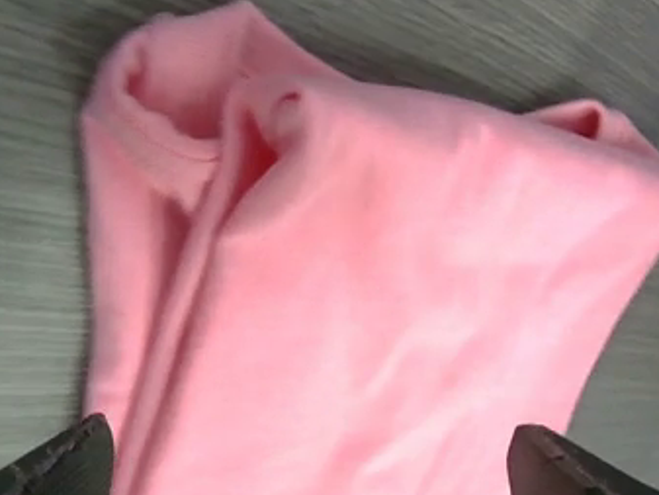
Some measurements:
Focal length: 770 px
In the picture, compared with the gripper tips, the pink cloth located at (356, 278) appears higher.
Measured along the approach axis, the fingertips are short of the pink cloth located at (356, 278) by 2.2 inches.
